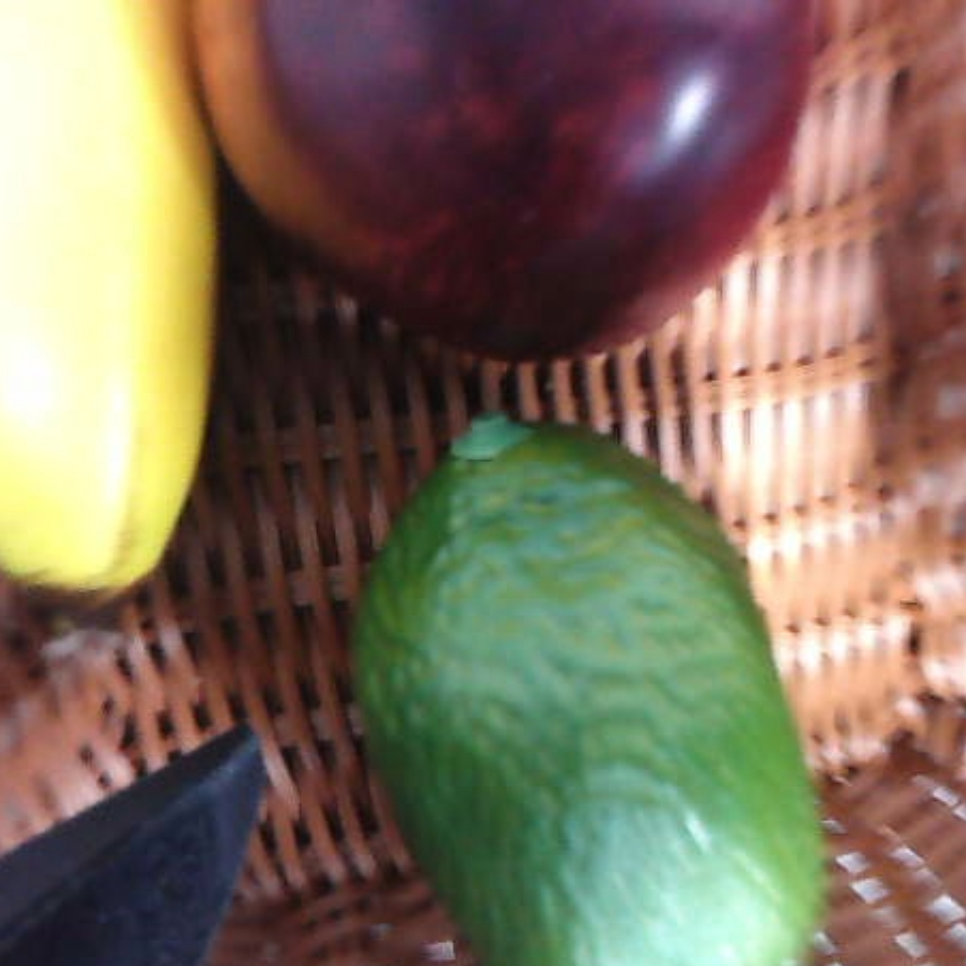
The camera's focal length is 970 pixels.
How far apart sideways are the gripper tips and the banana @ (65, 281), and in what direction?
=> Left by 6.0 cm
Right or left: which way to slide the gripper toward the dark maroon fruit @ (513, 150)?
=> Left
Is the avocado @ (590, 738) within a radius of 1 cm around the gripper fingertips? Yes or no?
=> No
